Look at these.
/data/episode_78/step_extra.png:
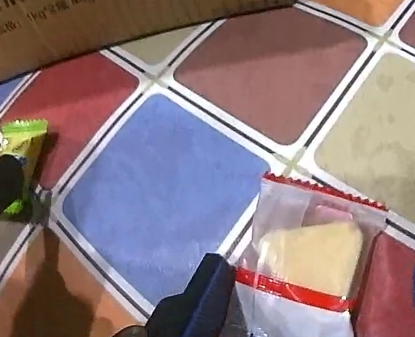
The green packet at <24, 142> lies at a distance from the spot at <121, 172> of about five centimetres.
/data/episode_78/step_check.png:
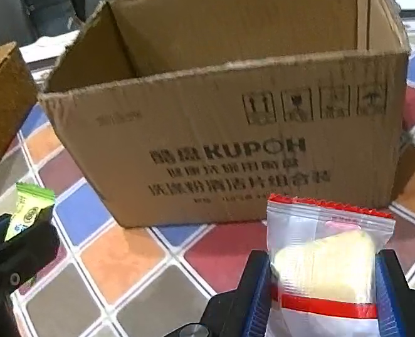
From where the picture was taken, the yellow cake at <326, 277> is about eleven centimetres away.
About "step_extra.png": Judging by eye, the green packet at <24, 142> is sixteen centimetres from the camera.
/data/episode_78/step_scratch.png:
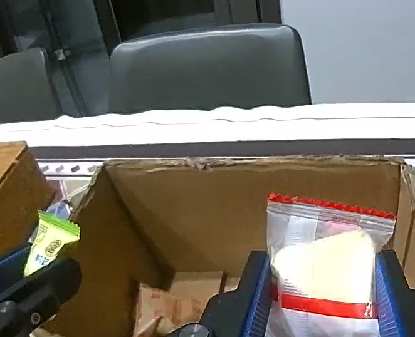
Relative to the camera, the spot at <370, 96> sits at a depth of one hundred thirty-one centimetres.
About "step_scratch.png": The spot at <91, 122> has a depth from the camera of seventy centimetres.
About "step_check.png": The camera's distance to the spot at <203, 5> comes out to thirty-two centimetres.
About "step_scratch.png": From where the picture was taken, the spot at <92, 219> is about twenty-eight centimetres away.
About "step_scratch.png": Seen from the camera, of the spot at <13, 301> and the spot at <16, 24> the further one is the spot at <16, 24>.
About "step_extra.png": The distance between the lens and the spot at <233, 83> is sixteen centimetres.
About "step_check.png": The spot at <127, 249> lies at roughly thirty-three centimetres from the camera.
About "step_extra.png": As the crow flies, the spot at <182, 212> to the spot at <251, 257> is three centimetres.
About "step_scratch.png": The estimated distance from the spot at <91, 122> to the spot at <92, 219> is forty-six centimetres.
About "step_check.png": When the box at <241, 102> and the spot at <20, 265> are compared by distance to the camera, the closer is the spot at <20, 265>.
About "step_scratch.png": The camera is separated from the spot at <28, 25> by one hundred sixty-nine centimetres.
